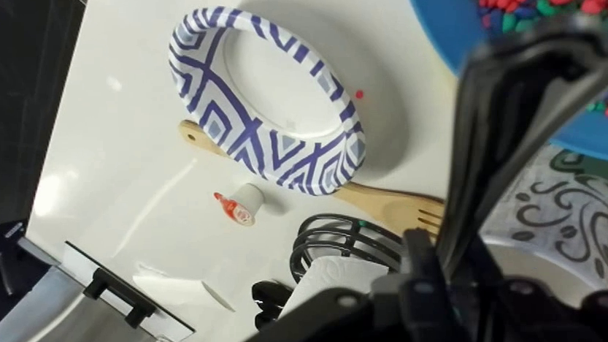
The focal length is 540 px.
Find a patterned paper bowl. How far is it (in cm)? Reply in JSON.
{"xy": [308, 161], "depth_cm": 40.7}
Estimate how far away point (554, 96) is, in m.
0.11
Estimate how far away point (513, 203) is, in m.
0.23
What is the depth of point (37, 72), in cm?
238.6
